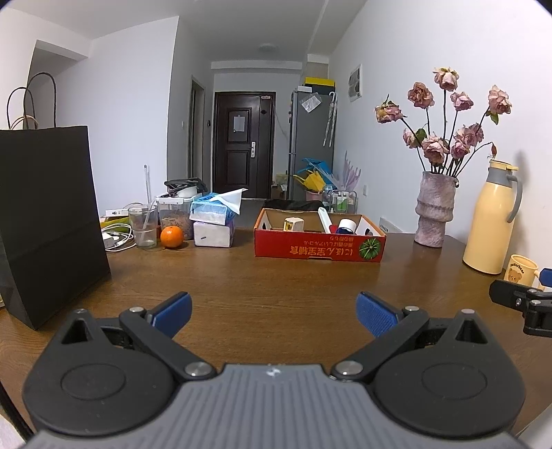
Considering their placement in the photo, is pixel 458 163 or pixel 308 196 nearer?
pixel 458 163

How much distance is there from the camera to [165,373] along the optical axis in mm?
54

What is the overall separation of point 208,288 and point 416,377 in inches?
18.24

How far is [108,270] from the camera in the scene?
0.492 meters

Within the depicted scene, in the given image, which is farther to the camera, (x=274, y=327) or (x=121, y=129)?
(x=121, y=129)

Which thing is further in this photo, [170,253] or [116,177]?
[116,177]

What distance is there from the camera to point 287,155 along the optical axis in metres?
4.846

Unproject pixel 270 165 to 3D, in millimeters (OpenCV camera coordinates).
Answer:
(-98, -1248, 4889)

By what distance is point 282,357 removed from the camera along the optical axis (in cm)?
31.7

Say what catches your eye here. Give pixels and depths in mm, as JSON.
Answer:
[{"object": "red box", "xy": [319, 244], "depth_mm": 615}, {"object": "worktop", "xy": [276, 276], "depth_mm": 541}]

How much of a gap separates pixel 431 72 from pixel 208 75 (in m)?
4.058

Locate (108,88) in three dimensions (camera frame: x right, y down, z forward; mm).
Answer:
(-2045, -1732, 2322)

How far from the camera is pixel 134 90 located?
7.779 ft

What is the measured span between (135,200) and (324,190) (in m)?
2.178

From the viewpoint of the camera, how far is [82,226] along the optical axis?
40.8 cm

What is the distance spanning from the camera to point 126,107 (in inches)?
95.40

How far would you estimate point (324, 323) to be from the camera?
1.287 feet

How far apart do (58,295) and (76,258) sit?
0.275 feet
